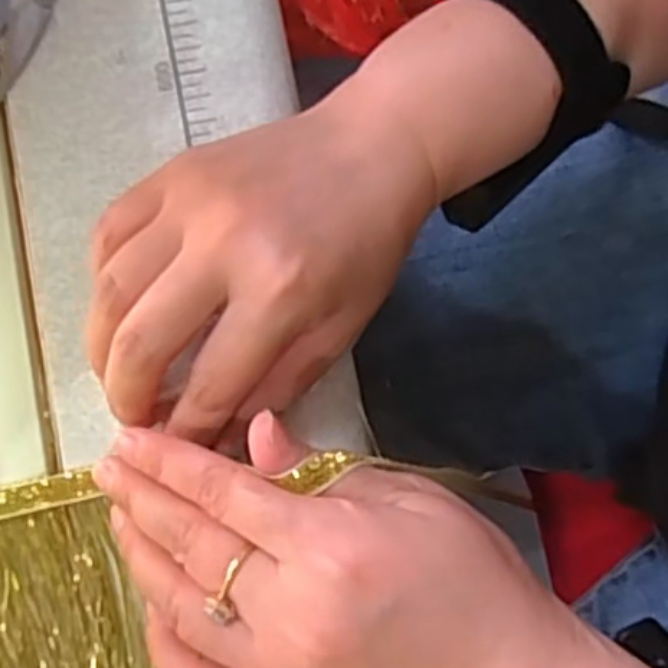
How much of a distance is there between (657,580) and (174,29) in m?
0.384

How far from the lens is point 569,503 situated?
594 mm

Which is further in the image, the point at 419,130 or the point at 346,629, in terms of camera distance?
the point at 419,130

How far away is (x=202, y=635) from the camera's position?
25.5 cm

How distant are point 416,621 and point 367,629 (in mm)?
14

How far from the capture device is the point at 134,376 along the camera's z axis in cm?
26.4

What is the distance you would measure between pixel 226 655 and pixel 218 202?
0.442 ft

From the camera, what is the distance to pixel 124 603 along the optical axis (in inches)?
11.62

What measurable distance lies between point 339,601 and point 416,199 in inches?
5.23

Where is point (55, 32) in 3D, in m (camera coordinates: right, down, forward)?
(-0.108, -0.116, 0.326)

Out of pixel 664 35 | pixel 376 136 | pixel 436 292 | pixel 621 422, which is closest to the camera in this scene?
pixel 376 136

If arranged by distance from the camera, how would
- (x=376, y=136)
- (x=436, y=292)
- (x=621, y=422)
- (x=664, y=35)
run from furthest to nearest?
(x=621, y=422), (x=436, y=292), (x=664, y=35), (x=376, y=136)

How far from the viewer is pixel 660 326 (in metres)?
0.445

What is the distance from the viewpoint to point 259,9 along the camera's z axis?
1.117 feet

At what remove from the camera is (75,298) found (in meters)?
0.311

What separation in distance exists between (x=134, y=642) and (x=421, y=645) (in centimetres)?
10.5

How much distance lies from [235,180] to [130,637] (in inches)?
6.20

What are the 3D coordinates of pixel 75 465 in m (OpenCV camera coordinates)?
(-0.091, 0.046, 0.300)

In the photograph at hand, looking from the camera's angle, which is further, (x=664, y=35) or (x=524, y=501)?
(x=524, y=501)

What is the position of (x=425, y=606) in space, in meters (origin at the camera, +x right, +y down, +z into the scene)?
(0.024, 0.074, 0.243)

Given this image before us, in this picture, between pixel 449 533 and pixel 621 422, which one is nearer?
pixel 449 533

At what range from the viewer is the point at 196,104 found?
327mm

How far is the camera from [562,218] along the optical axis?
0.439 m
